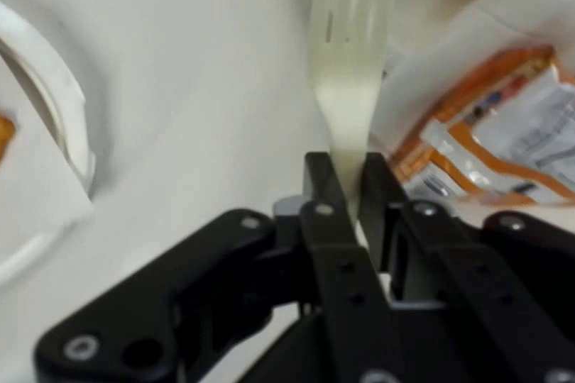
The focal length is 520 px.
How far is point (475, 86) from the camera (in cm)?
27.1
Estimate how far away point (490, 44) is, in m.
0.261
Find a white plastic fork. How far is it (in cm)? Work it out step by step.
Position in the image: (348, 91)
Endpoints: (308, 63), (383, 74)
Size in pixels = sqrt((383 - 308)**2 + (74 - 63)**2) = 76 px
True size ~ 2.4 cm
Distance from the camera = focal length * true size / size in pixels = 520 * 2.4 / 76 = 16.4 cm
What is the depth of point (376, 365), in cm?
7.2
